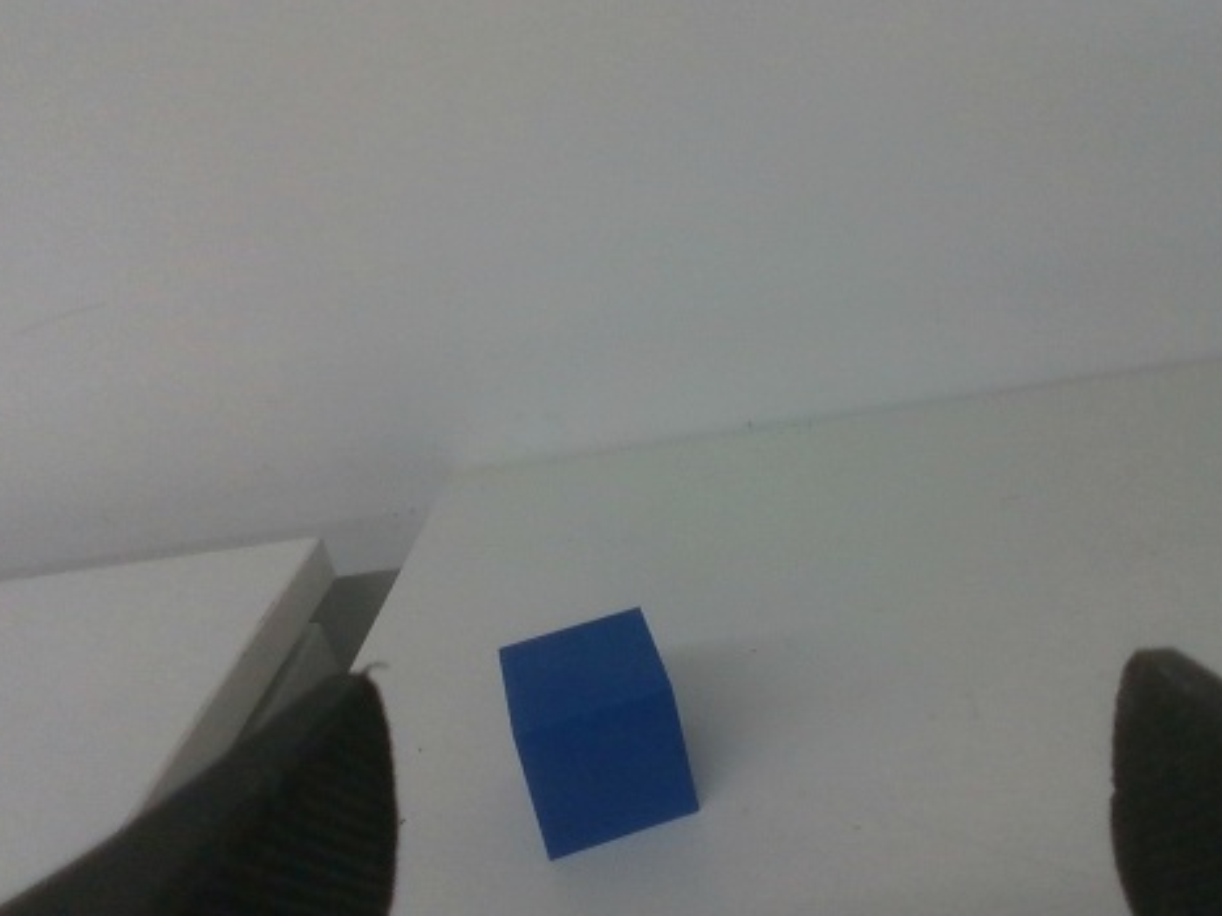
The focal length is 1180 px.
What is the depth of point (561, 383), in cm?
64.1
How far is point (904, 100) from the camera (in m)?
0.570
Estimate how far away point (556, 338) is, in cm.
62.9
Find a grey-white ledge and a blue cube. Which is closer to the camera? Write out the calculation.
Grey-white ledge: pixel (273, 666), depth ≈ 55.3 cm
Blue cube: pixel (597, 728), depth ≈ 35.9 cm
Comparison: 35.9 < 55.3
Closer to the camera: blue cube
